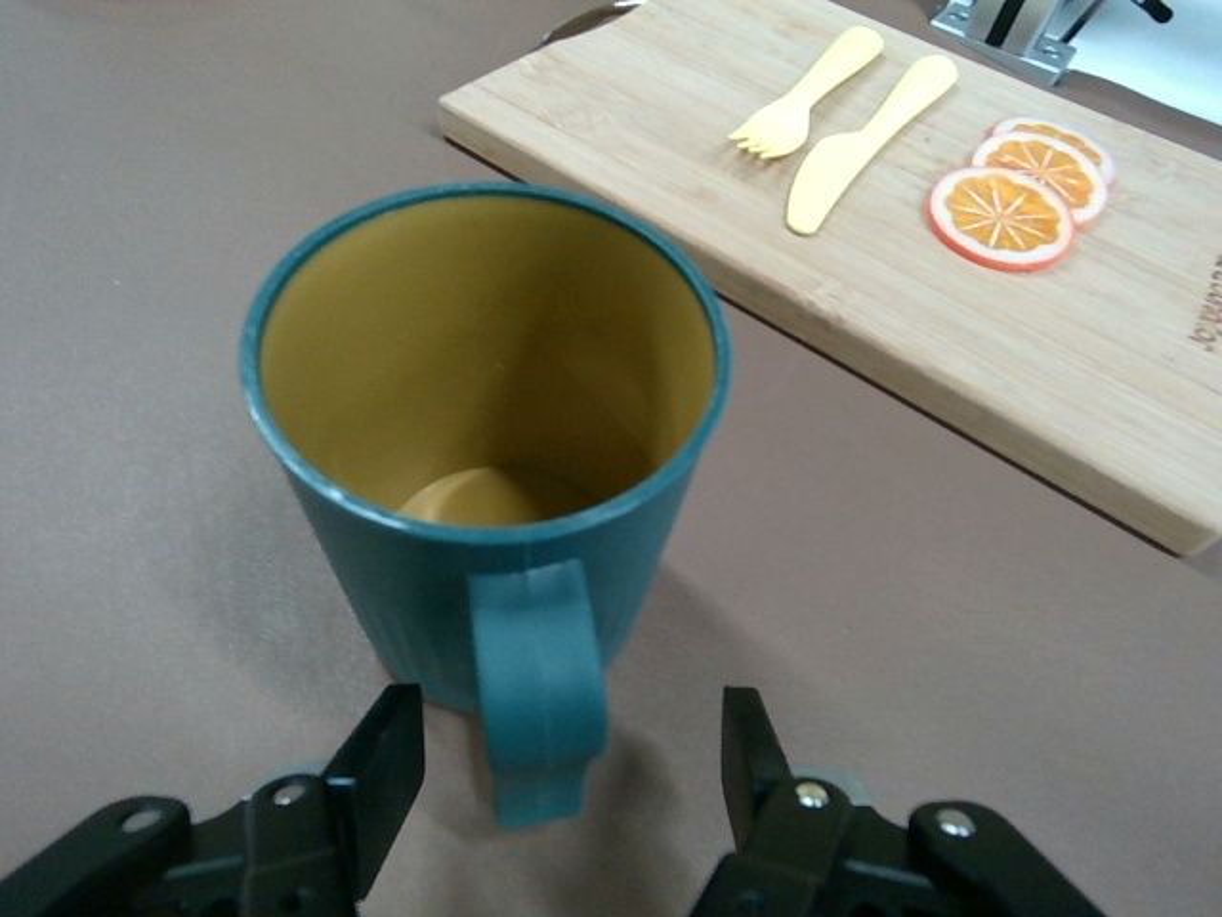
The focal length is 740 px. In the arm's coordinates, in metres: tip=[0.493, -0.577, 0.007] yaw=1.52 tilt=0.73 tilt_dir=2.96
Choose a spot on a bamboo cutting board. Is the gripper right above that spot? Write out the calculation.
Bamboo cutting board: at (898, 285)
Spot straight below the gripper: (570, 746)
Offset right in the image ≈ 0.117 m
Offset up in the image ≈ 0.167 m
Image right, in the arm's axes = (cos(yaw), sin(yaw)) = (cos(1.52), sin(1.52)) = (0.051, 0.999)
Image up, in the arm's axes = (-sin(yaw), cos(yaw)) = (-0.999, 0.051)
Move = offset right × image right + offset up × image up = 0.117 × (0.051, 0.999) + 0.167 × (-0.999, 0.051) = (-0.161, 0.125) m
Target = tip + move = (0.493, -0.577) + (-0.161, 0.125) = (0.332, -0.452) m
Distance to move = √((-0.161)² + 0.125²) = 0.204 m
Lined up (within 0.02 m)? 0.204 ≥ 0.02, so no
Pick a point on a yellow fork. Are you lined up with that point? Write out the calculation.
Yellow fork: at (806, 92)
Spot straight below the gripper: (570, 746)
Offset right in the image ≈ 0.100 m
Offset up in the image ≈ 0.286 m
Image right, in the arm's axes = (cos(yaw), sin(yaw)) = (cos(1.52), sin(1.52)) = (0.051, 0.999)
Image up, in the arm's axes = (-sin(yaw), cos(yaw)) = (-0.999, 0.051)
Move = offset right × image right + offset up × image up = 0.100 × (0.051, 0.999) + 0.286 × (-0.999, 0.051) = (-0.281, 0.114) m
Target = tip + move = (0.493, -0.577) + (-0.281, 0.114) = (0.212, -0.463) m
Distance to move = √((-0.281)² + 0.114²) = 0.303 m
Lined up (within 0.02 m)? 0.303 ≥ 0.02, so no
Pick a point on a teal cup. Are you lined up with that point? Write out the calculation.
Teal cup: at (487, 447)
Spot straight below the gripper: (570, 746)
Offset right in the image ≈ -0.025 m
Offset up in the image ≈ 0.085 m
Image right, in the arm's axes = (cos(yaw), sin(yaw)) = (cos(1.52), sin(1.52)) = (0.051, 0.999)
Image up, in the arm's axes = (-sin(yaw), cos(yaw)) = (-0.999, 0.051)
Move = offset right × image right + offset up × image up = -0.025 × (0.051, 0.999) + 0.085 × (-0.999, 0.051) = (-0.086, -0.021) m
Target = tip + move = (0.493, -0.577) + (-0.086, -0.021) = (0.407, -0.598) m
Distance to move = √((-0.086)² + (-0.021)²) = 0.089 m
Lined up (within 0.02 m)? 0.089 ≥ 0.02, so no
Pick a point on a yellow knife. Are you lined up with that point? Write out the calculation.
Yellow knife: at (869, 144)
Spot straight below the gripper: (570, 746)
Offset right in the image ≈ 0.124 m
Offset up in the image ≈ 0.257 m
Image right, in the arm's axes = (cos(yaw), sin(yaw)) = (cos(1.52), sin(1.52)) = (0.051, 0.999)
Image up, in the arm's axes = (-sin(yaw), cos(yaw)) = (-0.999, 0.051)
Move = offset right × image right + offset up × image up = 0.124 × (0.051, 0.999) + 0.257 × (-0.999, 0.051) = (-0.250, 0.137) m
Target = tip + move = (0.493, -0.577) + (-0.250, 0.137) = (0.243, -0.440) m
Distance to move = √((-0.250)² + 0.137²) = 0.285 m
Lined up (within 0.02 m)? 0.285 ≥ 0.02, so no
